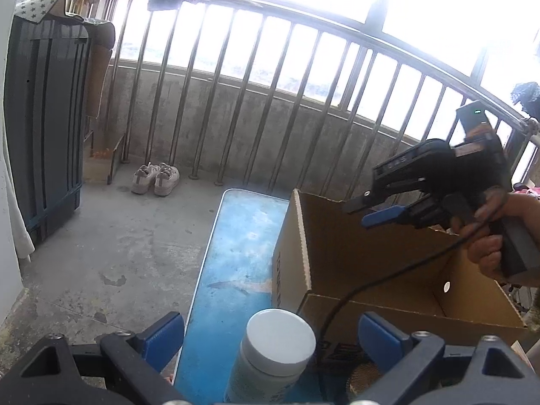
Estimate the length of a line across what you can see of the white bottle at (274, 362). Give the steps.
Physical size ≈ 4.8 cm
Endpoints: (239, 350), (302, 372)
Size in the image = sqrt((302 - 239)^2 + (372 - 350)^2) = 67 px
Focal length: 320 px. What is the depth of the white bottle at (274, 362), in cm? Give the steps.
Depth = focal length * physical size / size in the image = 320 * 4.8 / 67 = 22.9 cm
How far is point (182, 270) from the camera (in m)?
1.114
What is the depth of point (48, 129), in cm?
80.1
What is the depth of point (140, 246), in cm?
115.1
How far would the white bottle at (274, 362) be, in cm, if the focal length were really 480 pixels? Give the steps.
Depth = focal length * physical size / size in the image = 480 * 4.8 / 67 = 34.4 cm
